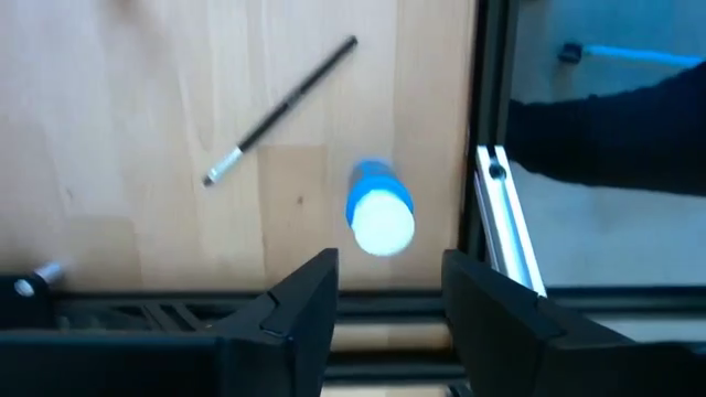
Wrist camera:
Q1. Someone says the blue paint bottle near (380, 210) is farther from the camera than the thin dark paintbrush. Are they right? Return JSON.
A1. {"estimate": "no"}

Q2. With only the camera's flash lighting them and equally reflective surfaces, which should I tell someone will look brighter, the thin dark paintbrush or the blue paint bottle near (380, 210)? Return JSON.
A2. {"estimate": "the blue paint bottle"}

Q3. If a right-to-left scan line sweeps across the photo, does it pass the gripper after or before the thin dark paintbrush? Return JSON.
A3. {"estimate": "before"}

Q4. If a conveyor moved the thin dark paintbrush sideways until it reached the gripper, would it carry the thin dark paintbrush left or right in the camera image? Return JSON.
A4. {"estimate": "right"}

